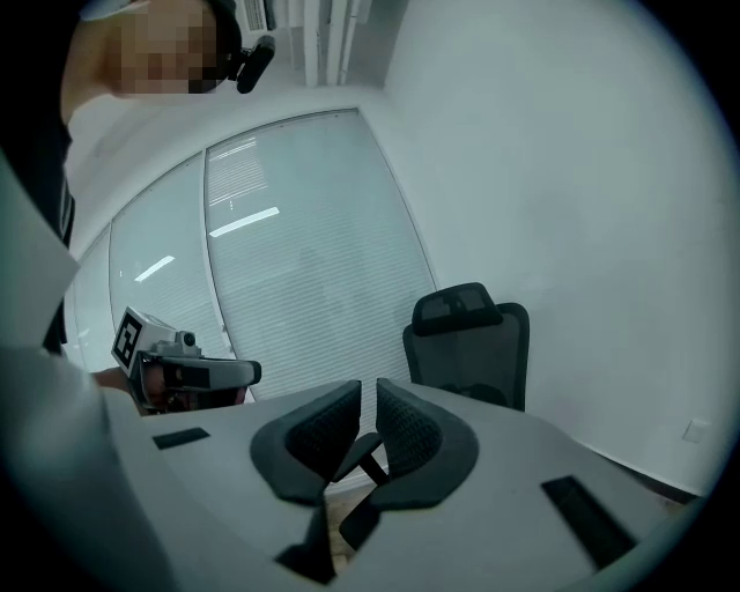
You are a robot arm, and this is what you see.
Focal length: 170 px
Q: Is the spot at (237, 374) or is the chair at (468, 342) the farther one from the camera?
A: The chair at (468, 342)
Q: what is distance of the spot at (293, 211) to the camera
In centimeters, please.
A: Approx. 78.5 centimeters
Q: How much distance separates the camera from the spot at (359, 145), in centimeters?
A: Approx. 87.6 centimeters
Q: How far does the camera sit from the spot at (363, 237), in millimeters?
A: Approx. 841 millimeters
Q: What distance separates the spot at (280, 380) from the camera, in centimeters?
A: Approx. 72.9 centimeters
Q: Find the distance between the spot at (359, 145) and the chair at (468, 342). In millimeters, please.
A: Approx. 1207 millimeters
